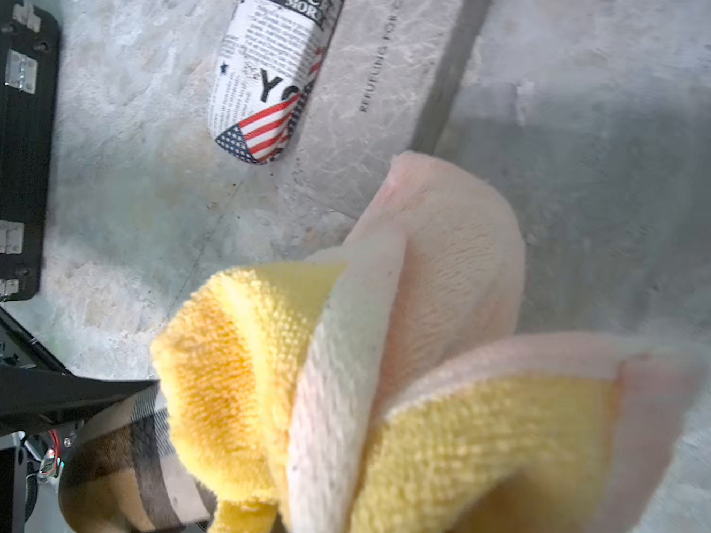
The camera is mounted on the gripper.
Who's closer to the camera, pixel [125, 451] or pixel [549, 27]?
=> Pixel [125, 451] is closer to the camera.
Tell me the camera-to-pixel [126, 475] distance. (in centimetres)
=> About 14.7 cm from the camera.
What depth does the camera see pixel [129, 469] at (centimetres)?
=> Estimated at 14.7 cm.
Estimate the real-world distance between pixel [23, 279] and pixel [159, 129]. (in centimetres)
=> 26.2 cm or so.
